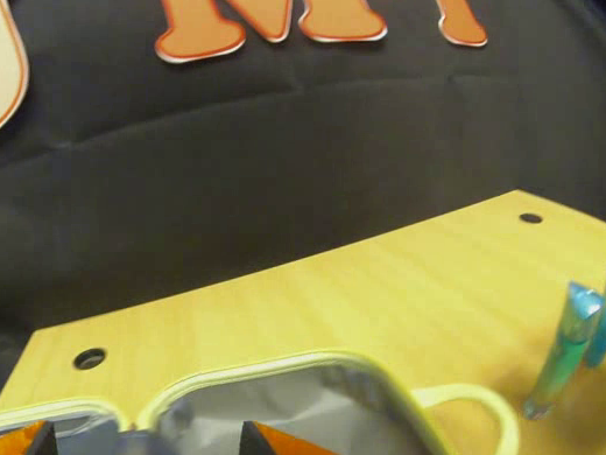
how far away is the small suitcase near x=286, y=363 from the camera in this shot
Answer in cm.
Roughly 33.0 cm.
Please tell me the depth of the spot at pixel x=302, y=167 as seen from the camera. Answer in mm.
Roughly 583 mm.
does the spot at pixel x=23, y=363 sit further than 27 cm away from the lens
Yes.
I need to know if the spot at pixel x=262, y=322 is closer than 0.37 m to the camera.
No.
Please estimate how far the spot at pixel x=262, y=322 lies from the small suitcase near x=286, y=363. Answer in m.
Roughly 0.189 m.
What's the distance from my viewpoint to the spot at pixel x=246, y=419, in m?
Roughly 0.320 m.
